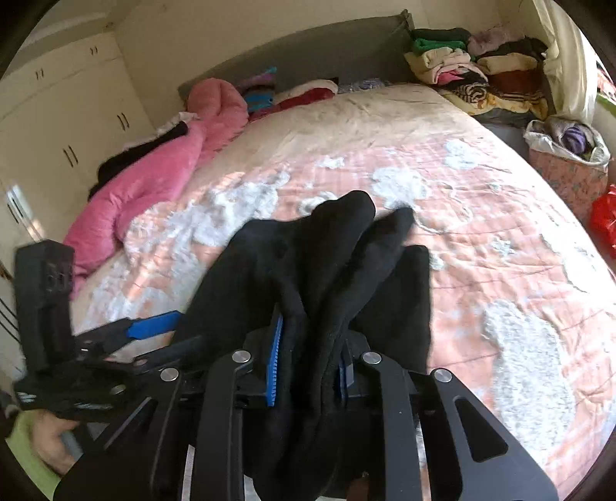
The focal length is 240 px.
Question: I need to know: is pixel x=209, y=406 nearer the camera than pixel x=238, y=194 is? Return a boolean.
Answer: True

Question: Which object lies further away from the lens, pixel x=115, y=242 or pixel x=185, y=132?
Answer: pixel x=185, y=132

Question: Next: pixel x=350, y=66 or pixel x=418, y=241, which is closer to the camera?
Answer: pixel x=418, y=241

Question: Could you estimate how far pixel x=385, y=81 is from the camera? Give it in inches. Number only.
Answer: 50.1

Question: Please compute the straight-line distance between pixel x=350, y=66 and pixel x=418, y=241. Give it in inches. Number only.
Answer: 67.6

